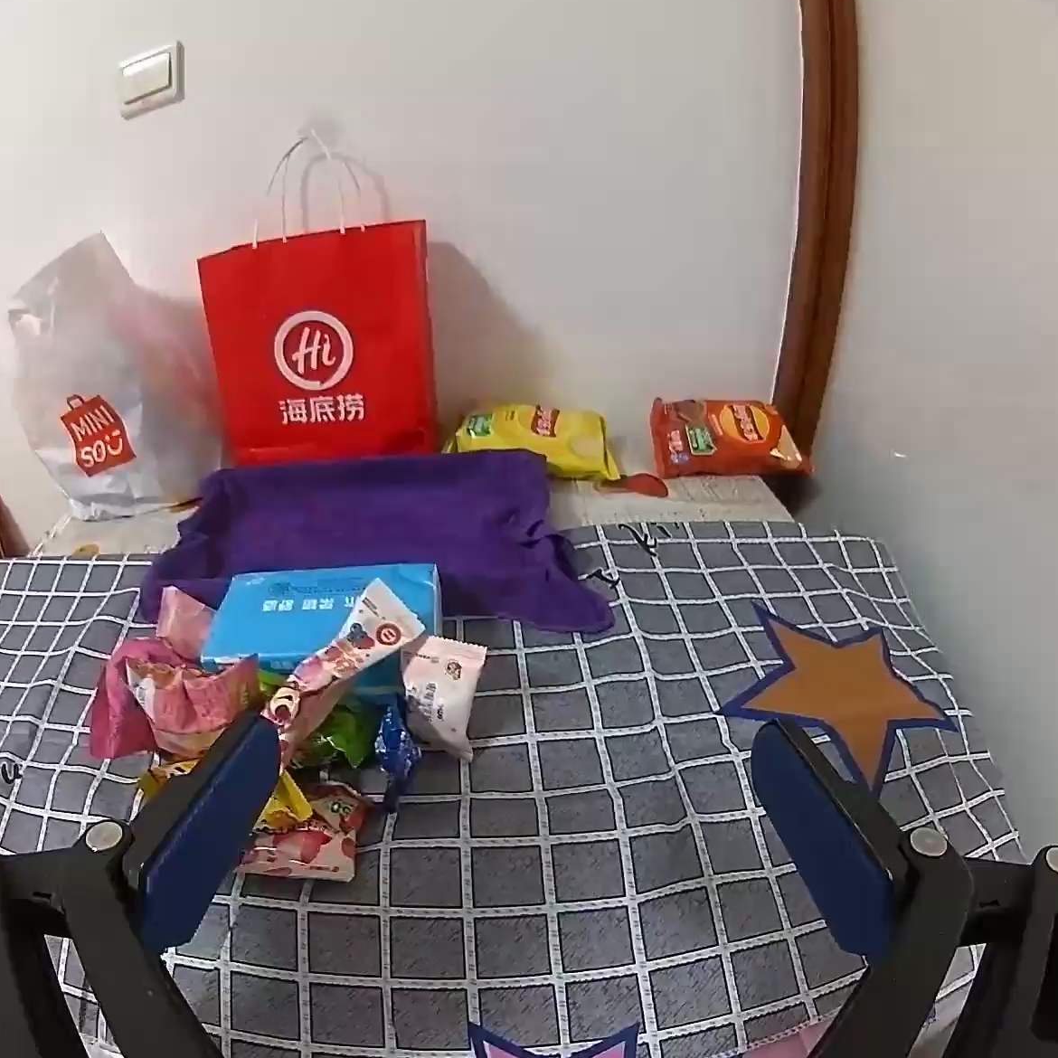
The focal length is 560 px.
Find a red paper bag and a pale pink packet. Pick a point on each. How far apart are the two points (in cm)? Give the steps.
Red paper bag: at (316, 321), depth: about 48.7 cm
Pale pink packet: at (442, 668), depth: about 30.8 cm
Gap across the image: about 33.3 cm
Depth gap = 48.7 - 30.8 = 17.9 cm
Straight-line distance = sqrt(gap across the image^2 + depth gap^2) = sqrt(33.3^2 + 17.9^2) = 37.8 cm
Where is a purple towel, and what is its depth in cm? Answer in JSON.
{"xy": [472, 517], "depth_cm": 52.0}
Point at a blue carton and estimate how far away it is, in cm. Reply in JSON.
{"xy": [277, 619], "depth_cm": 33.4}
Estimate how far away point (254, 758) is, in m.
0.09
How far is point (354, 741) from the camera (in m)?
0.29
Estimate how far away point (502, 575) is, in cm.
40.7
